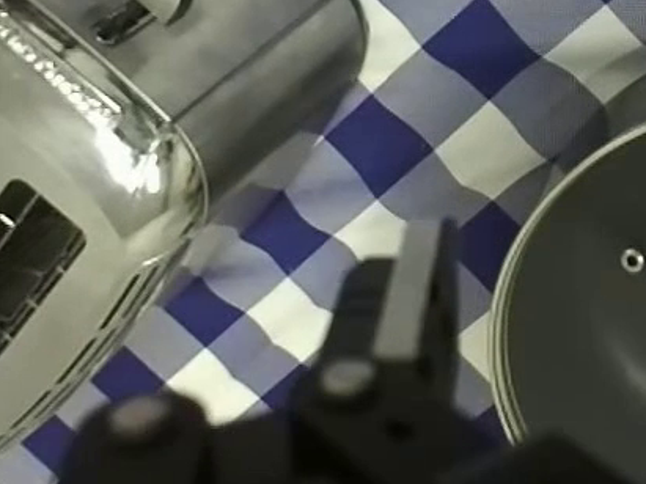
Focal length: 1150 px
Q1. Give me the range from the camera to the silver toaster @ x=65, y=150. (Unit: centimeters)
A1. 43

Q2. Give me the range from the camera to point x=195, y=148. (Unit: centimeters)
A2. 44

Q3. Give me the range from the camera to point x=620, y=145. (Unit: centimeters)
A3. 43

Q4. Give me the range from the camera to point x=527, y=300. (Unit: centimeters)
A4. 48

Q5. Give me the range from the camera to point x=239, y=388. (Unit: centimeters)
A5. 70

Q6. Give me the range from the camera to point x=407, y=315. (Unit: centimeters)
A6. 13

